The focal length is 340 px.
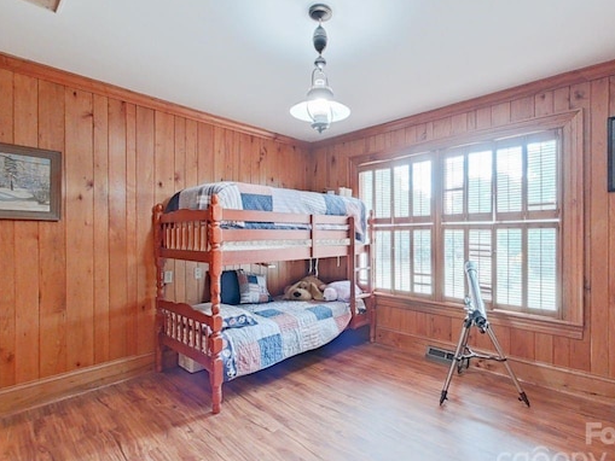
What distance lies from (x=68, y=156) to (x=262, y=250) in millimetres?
1690

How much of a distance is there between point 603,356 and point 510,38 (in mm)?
2362

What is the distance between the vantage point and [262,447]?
6.59 ft

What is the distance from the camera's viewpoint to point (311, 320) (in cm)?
318

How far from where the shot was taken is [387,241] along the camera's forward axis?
385 centimetres

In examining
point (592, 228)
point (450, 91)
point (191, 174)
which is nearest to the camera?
point (592, 228)

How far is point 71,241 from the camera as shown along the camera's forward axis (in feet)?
9.09

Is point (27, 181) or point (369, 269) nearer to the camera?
point (27, 181)

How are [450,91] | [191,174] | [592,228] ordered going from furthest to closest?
[191,174]
[450,91]
[592,228]

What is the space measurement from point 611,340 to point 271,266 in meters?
3.23

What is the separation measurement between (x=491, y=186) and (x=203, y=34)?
258cm

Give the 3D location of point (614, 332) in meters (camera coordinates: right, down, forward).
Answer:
(2.25, 0.75, 2.34)

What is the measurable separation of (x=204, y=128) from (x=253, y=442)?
2.91m

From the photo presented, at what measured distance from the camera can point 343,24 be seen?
1.97m

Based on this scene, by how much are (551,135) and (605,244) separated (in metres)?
0.94

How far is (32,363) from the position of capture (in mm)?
2595

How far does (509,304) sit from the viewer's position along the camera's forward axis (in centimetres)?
286

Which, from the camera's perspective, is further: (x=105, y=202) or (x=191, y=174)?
(x=191, y=174)

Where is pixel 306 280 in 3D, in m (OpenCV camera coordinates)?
(0.00, 0.61, 4.11)

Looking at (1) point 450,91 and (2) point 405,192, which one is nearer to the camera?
(1) point 450,91

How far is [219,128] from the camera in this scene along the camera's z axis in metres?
3.71

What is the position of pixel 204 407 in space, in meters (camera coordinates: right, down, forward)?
(-0.75, 1.30, 2.49)

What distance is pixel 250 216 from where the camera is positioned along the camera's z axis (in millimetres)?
2700
